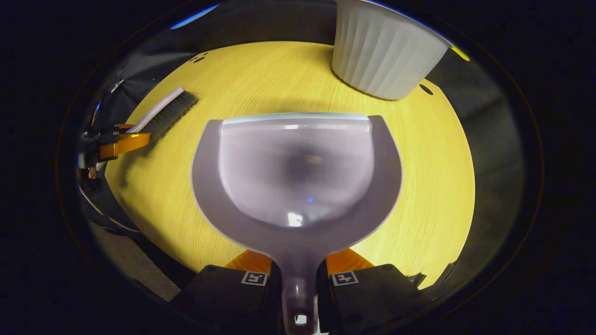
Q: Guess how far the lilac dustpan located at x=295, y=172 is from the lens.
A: Maybe 6 inches.
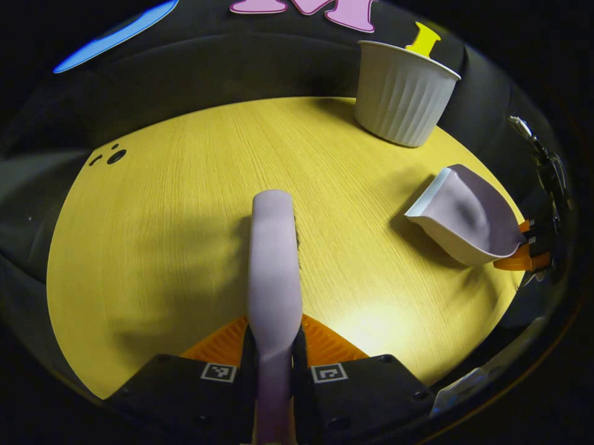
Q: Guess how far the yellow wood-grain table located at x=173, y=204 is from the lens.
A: Maybe 9 inches.
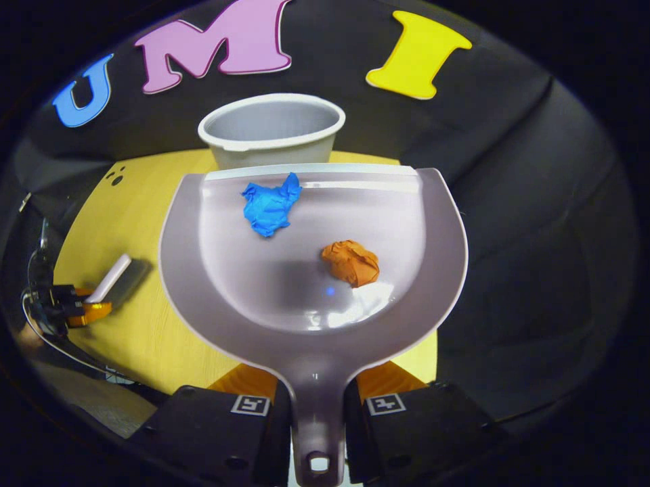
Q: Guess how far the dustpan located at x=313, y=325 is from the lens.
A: Maybe 5 inches.
